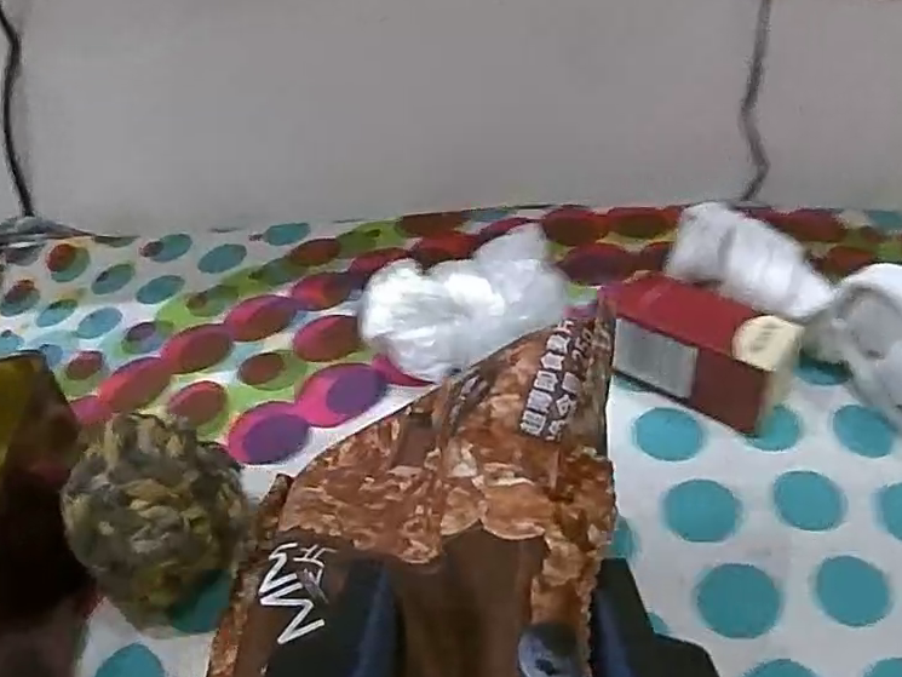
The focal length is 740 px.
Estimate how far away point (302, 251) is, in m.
0.34
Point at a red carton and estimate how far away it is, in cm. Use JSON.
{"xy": [725, 359], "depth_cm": 22.2}
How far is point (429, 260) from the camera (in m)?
0.32
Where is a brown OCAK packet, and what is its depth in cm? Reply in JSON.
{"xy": [483, 491], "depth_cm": 14.6}
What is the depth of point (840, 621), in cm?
17.5
